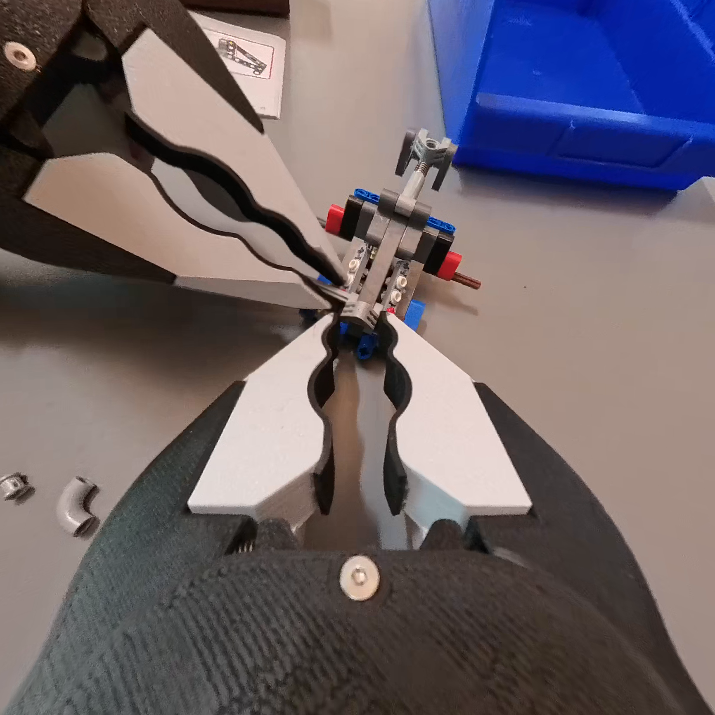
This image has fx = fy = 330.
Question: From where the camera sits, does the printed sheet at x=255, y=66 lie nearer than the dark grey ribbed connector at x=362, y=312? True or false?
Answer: False.

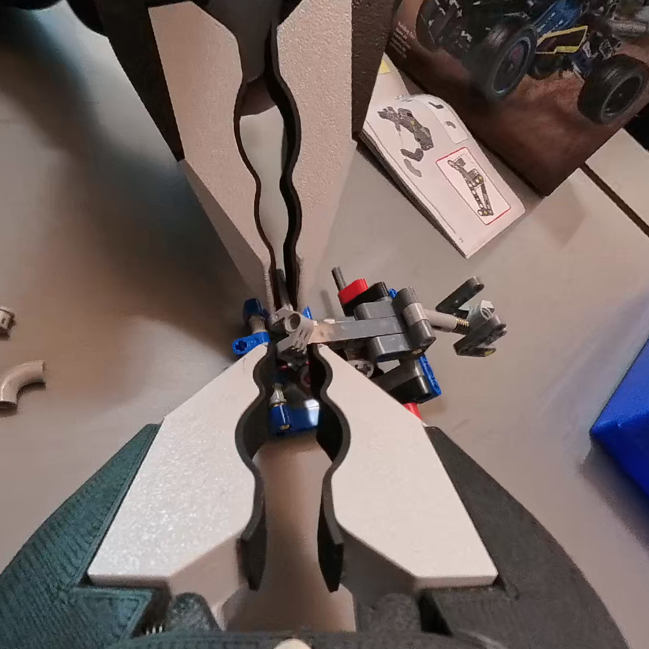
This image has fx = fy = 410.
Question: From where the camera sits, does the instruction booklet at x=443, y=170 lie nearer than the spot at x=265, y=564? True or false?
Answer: False.

